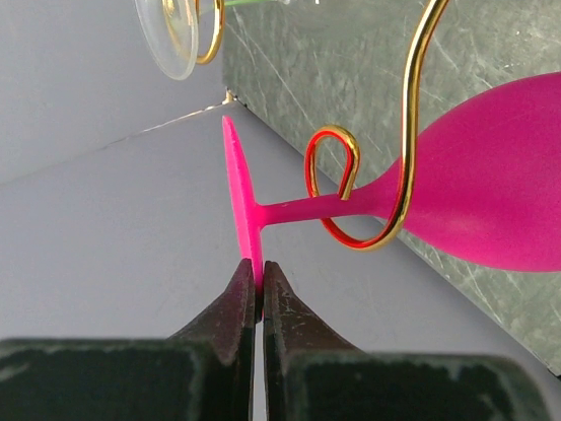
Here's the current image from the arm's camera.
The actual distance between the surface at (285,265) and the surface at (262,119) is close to 0.276 m.
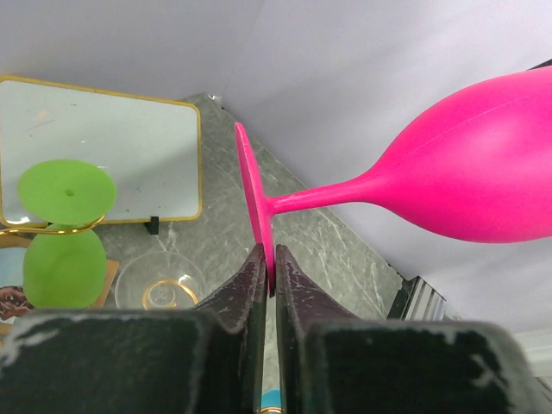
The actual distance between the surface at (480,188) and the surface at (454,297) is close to 0.814 m.
